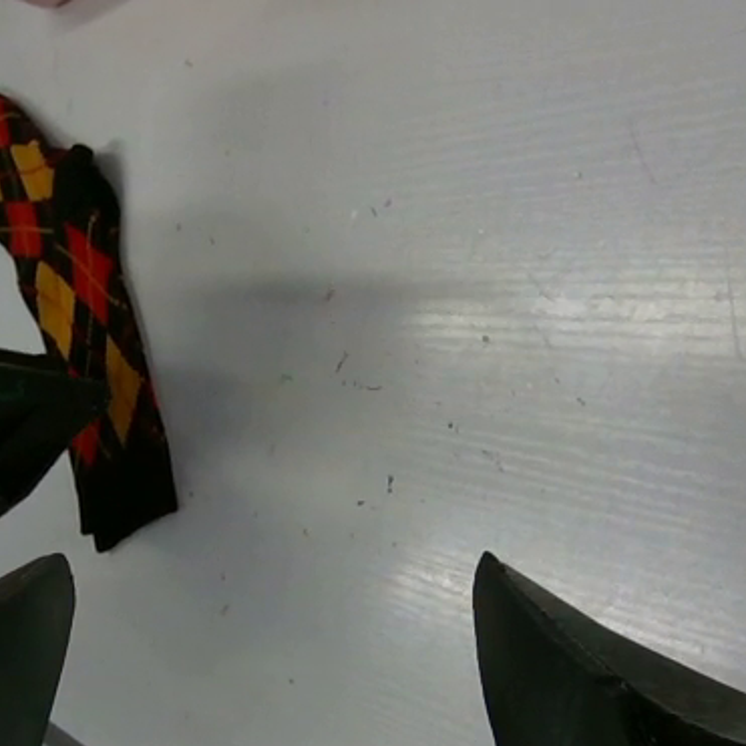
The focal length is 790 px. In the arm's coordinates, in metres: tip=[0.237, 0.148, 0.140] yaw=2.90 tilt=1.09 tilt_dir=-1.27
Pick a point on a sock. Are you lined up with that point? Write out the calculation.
Sock: at (47, 202)
Going straight down, the gripper lands at: (586, 535)
Error right in the image: about -0.297 m
Error up in the image: about 0.169 m
Image right, in the arm's axes = (cos(yaw), sin(yaw)) = (cos(2.90), sin(2.90)) = (-0.971, 0.239)
Image up, in the arm's axes = (-sin(yaw), cos(yaw)) = (-0.239, -0.971)
Move = error right * image right + error up * image up = -0.297 * (-0.971, 0.239) + 0.169 * (-0.239, -0.971) = (0.248, -0.235) m
Goal = tip + move = (0.237, 0.148) + (0.248, -0.235) = (0.485, -0.087) m
Distance to move = sqrt(0.248^2 + (-0.235)^2) = 0.342 m
Lined up (within 0.02 m)? 0.342 >= 0.02, so no
